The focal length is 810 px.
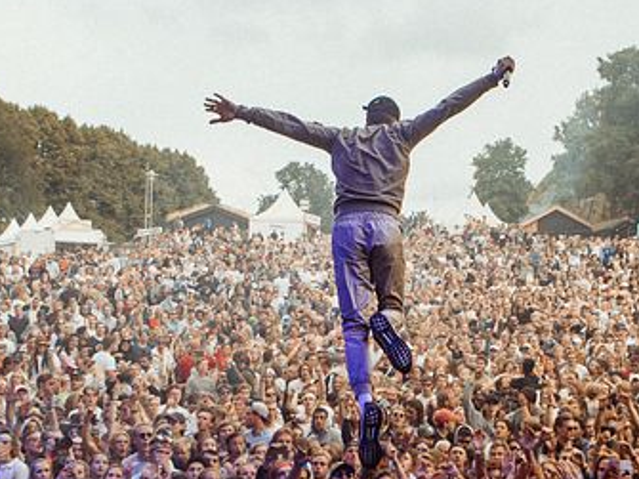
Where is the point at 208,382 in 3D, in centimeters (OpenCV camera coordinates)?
(-115, 151, 859)

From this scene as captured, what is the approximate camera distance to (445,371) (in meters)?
7.97

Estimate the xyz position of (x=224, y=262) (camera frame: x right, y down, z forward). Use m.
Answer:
(-1.57, 0.39, 13.75)

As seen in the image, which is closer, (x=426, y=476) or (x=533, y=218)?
(x=426, y=476)

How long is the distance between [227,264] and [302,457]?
27.7 ft

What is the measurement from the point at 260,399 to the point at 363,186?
183 inches

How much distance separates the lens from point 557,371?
8289mm

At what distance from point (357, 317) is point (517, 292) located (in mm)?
9142

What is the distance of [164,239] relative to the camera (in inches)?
644

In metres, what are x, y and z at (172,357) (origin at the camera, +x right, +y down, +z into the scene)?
(-1.75, 1.42, 9.83)

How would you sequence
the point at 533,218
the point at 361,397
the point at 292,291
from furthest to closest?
the point at 533,218 > the point at 292,291 > the point at 361,397

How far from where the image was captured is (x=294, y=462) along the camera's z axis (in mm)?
5055

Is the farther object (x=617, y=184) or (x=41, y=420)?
(x=617, y=184)

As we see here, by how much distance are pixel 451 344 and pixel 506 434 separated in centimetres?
362

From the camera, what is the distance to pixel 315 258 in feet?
44.8

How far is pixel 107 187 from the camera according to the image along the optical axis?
969 inches

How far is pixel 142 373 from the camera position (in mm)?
8845

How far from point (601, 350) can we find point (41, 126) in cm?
1670

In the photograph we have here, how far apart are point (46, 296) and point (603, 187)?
12.7 metres

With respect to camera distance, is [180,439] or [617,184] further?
[617,184]

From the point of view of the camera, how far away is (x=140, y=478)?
5163 mm

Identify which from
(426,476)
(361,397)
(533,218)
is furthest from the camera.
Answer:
(533,218)

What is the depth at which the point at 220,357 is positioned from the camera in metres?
9.08
